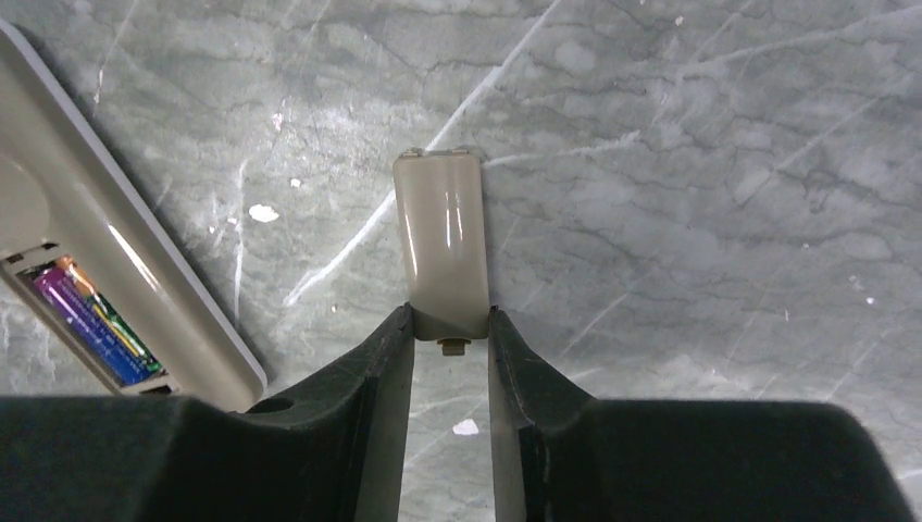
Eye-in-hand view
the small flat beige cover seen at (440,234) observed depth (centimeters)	13.1
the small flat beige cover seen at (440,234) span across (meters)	0.024
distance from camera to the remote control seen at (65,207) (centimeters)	12.2
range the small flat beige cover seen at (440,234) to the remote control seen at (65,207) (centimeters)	9.8
